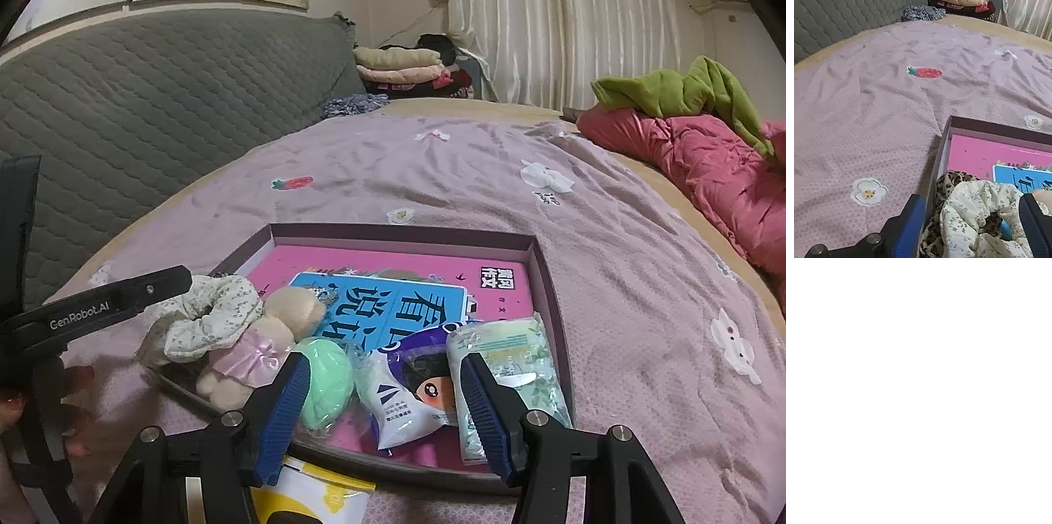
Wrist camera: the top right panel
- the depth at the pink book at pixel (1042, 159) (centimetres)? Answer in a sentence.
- The depth of the pink book at pixel (1042, 159) is 25.7 cm.
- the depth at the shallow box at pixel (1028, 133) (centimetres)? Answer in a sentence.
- The depth of the shallow box at pixel (1028, 133) is 26.8 cm.
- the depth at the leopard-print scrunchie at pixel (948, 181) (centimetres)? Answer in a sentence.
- The depth of the leopard-print scrunchie at pixel (948, 181) is 18.1 cm.
